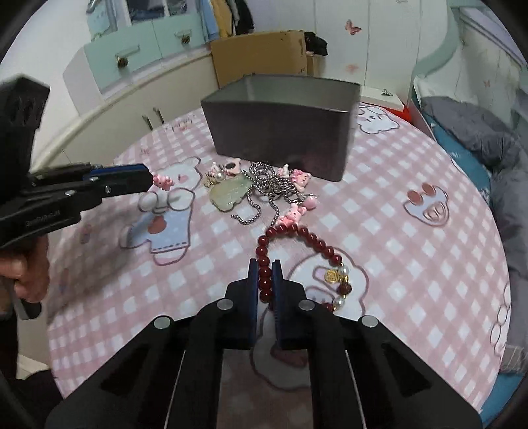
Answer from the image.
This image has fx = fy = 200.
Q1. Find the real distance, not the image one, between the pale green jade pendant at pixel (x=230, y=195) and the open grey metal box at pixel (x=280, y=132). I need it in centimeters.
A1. approximately 6.8 cm

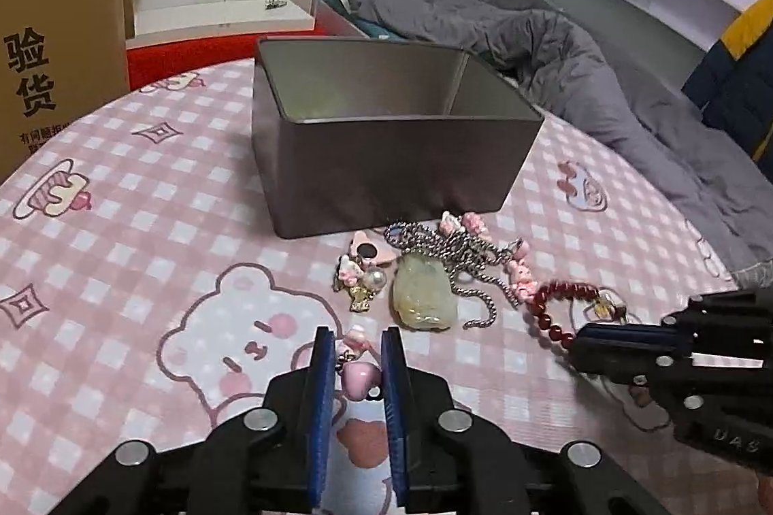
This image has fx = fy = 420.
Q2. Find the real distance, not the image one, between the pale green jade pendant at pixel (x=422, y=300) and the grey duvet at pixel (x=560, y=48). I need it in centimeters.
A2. approximately 109.6 cm

